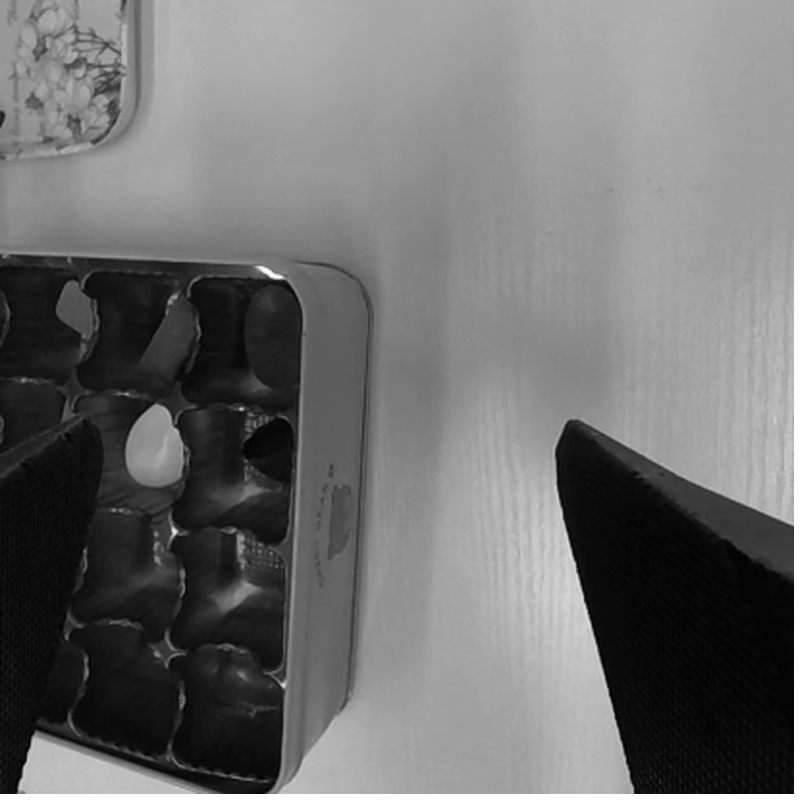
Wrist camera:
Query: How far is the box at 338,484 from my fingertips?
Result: 11.5 cm
